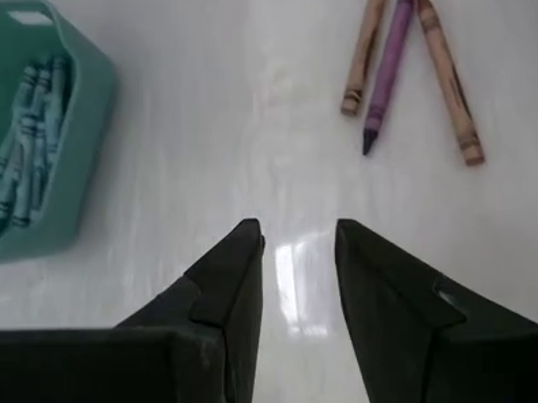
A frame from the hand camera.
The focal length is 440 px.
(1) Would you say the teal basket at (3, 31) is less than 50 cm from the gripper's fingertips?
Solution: Yes.
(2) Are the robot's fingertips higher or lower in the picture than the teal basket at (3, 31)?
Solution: Lower.
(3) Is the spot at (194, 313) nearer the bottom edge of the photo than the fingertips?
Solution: Yes.
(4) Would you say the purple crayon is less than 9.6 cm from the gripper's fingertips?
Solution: No.
